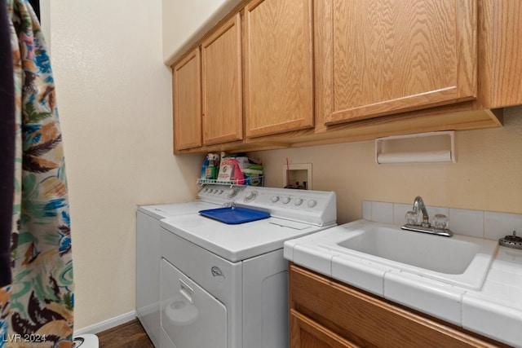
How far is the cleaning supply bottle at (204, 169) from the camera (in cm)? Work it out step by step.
Endpoints: (205, 158), (202, 178)
Real size ≈ 19.9 cm
Size in the image = √((205 − 202)² + (178 − 158)²) = 20 px
Focal length ≈ 240 px
Distance from the camera = focal length × real size ÷ size in the image = 240 × 19.9 ÷ 20 = 238.8 cm
